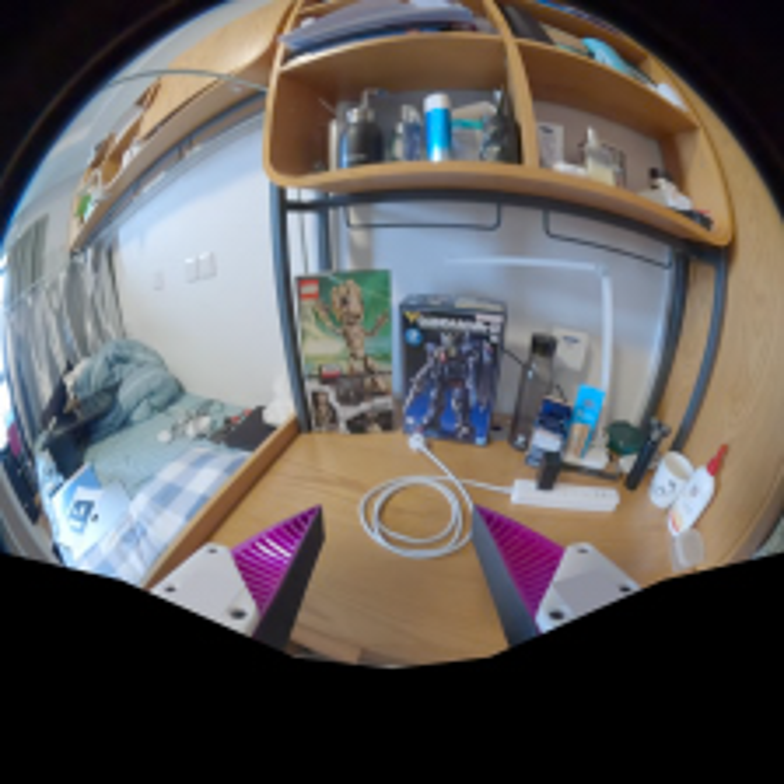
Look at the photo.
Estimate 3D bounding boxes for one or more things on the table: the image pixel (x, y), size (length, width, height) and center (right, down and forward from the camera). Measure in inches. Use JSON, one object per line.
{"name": "white power strip", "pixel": [523, 491], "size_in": [8.9, 1.7, 1.1], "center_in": [12.8, 7.8, 18.8]}

